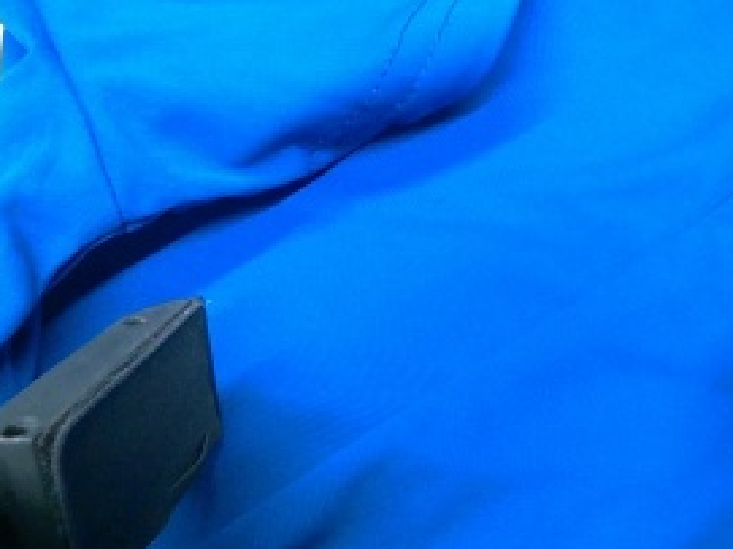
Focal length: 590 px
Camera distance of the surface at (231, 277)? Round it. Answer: 5 inches
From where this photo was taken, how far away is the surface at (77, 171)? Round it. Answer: 4 inches
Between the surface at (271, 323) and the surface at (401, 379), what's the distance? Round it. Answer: 1 inch
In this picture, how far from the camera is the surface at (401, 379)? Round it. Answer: 4 inches
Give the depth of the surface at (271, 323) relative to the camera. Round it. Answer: 4 inches
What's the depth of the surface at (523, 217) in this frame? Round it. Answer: 5 inches
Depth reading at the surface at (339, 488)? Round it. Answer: 4 inches
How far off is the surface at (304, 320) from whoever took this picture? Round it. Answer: 4 inches
